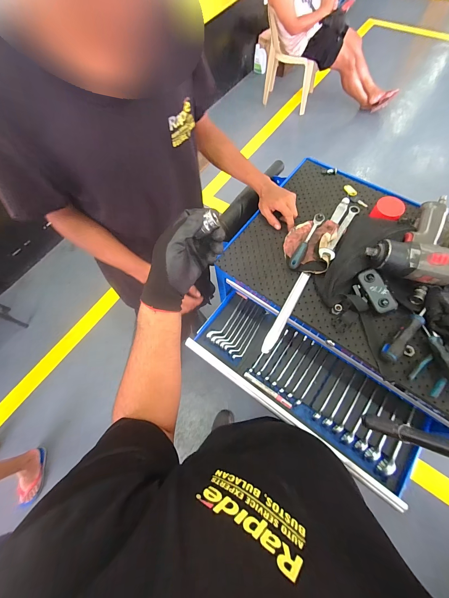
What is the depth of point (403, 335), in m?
0.50
